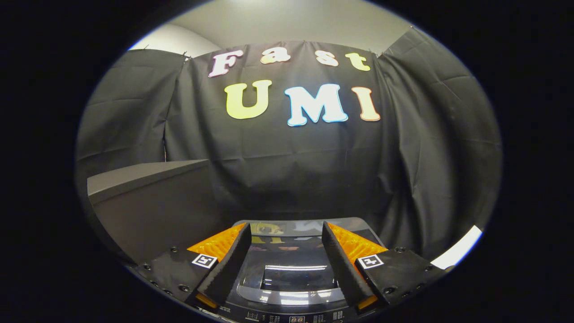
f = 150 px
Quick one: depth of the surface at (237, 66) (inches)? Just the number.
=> 31.5
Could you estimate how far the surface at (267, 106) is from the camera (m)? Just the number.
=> 0.831
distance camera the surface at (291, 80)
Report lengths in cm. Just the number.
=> 80.5
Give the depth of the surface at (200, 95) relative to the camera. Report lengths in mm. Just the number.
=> 776
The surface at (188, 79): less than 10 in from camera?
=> No
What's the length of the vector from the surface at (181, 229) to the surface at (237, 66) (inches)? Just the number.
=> 47.2
